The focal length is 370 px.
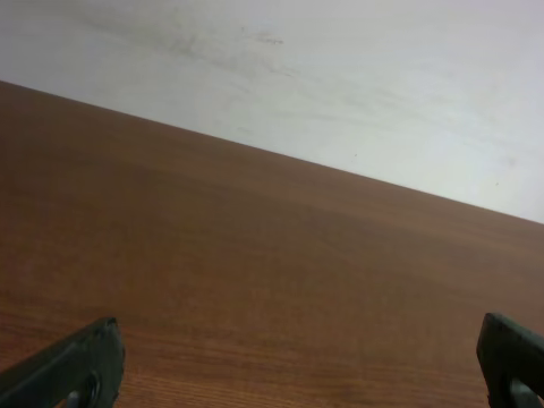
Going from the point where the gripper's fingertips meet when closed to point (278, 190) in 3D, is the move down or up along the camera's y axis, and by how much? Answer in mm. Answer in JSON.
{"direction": "up", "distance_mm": 52}

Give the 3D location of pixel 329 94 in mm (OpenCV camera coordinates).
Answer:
(91, -174, 579)

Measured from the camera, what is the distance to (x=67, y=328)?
0.904 feet

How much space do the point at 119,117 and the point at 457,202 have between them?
0.595 metres

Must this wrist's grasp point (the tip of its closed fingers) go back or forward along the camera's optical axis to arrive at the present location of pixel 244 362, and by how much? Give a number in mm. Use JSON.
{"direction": "forward", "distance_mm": 187}

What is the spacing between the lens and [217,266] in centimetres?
36.4

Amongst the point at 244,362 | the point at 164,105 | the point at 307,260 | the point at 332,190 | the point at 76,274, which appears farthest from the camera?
the point at 164,105

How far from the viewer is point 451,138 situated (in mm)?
597

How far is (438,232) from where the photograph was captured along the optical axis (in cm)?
53.2

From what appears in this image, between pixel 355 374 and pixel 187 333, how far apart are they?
138mm

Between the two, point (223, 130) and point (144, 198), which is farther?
point (223, 130)

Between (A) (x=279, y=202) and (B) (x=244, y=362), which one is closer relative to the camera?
(B) (x=244, y=362)

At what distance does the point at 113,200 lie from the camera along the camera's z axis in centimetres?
41.7

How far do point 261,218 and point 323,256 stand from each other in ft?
0.299

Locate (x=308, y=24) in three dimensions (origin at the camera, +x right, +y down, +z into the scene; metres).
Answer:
(0.054, -0.262, 0.533)

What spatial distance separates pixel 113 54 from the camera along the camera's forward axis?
1.891 ft

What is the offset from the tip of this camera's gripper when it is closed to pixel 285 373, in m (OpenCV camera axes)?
(0.003, 0.096, 0.186)

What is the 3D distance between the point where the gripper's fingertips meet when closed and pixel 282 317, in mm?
242

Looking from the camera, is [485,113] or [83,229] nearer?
[83,229]

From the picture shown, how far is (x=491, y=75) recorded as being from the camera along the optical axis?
544 mm

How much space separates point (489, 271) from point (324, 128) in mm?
327

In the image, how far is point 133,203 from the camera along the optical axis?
419 mm

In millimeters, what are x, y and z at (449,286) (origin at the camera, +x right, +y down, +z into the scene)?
(214, 99, 425)

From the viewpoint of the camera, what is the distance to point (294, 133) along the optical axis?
0.615 meters

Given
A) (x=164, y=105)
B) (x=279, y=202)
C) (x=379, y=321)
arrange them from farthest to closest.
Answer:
(x=164, y=105) → (x=279, y=202) → (x=379, y=321)

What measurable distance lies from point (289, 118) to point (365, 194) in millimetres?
175

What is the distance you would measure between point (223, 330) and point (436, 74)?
490 millimetres
